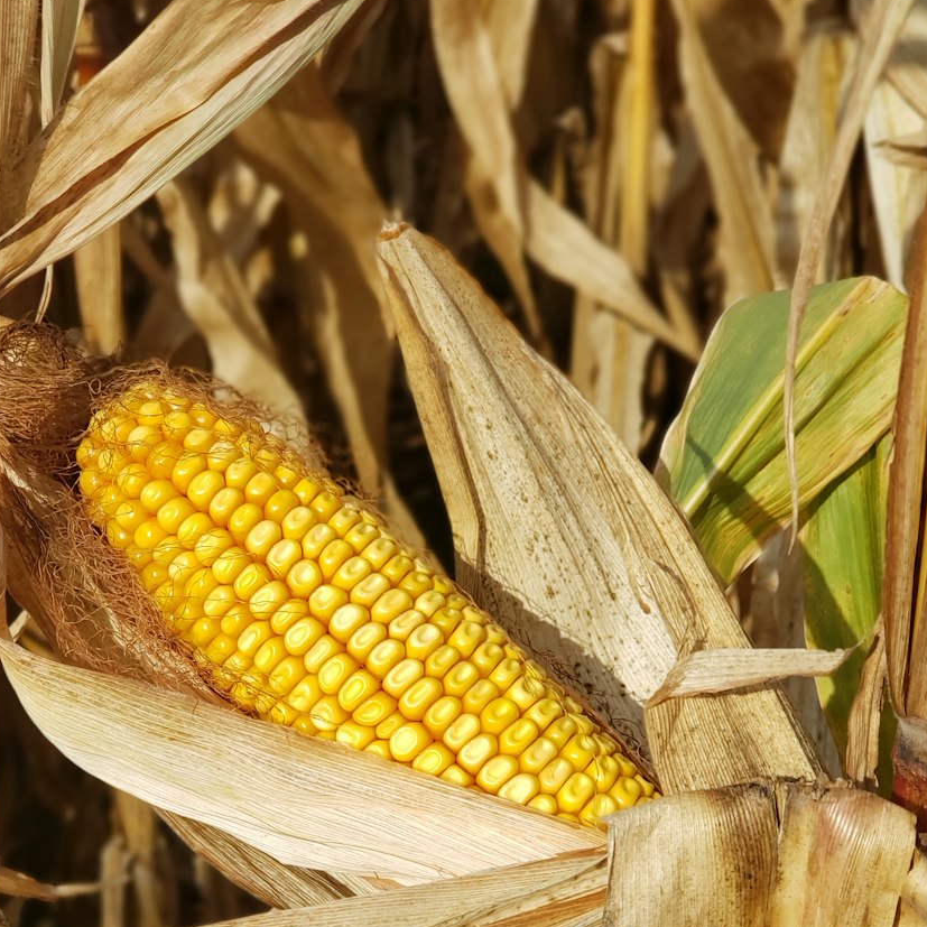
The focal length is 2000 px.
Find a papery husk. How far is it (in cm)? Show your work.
Pixel: (574, 531)
Edges: (381, 244), (740, 778)
Size in pixels = √((740 - 381)² + (778 - 244)²) = 643 px
Actual size ≈ 16.0 cm
Distance from the camera = focal length × actual size / size in pixels = 2000 × 16.0 / 643 = 49.8 cm
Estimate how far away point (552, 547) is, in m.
0.50
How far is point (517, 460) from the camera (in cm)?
50.0
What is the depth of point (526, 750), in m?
0.46
